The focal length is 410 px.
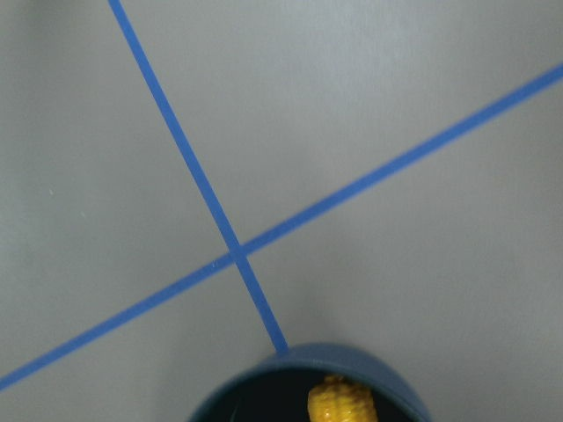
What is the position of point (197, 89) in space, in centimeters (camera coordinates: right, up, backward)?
(-7.3, 10.4, -35.2)

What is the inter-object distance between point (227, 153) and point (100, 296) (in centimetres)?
16.5

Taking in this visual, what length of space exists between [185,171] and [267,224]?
8.6 centimetres

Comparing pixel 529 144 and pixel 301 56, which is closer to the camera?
pixel 529 144

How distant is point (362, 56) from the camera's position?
32.3 cm

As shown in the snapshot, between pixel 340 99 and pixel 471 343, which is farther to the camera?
pixel 340 99

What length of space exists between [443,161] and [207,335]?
228 mm

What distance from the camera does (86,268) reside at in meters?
0.356

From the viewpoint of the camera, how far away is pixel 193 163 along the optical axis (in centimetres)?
34.5

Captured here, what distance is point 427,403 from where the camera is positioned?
288 mm

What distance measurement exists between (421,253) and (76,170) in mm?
306

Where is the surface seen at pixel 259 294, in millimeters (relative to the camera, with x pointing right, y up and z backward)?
(-18, -68, -322)

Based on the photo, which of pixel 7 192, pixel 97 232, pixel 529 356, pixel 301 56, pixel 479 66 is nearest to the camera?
pixel 529 356

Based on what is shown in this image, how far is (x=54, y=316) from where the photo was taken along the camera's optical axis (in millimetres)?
357

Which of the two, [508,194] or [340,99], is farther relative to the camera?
[340,99]

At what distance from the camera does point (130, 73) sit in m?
0.368

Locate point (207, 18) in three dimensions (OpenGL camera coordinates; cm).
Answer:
(-6.6, 16.9, -35.7)

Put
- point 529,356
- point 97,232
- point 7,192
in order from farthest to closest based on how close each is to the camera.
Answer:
point 7,192 → point 97,232 → point 529,356

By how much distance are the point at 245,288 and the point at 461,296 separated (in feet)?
0.527

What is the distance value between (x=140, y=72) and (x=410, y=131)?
241 millimetres

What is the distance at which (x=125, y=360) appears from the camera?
33.9 centimetres

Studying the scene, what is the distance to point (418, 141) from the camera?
307mm

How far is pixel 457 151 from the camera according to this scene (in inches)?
11.84
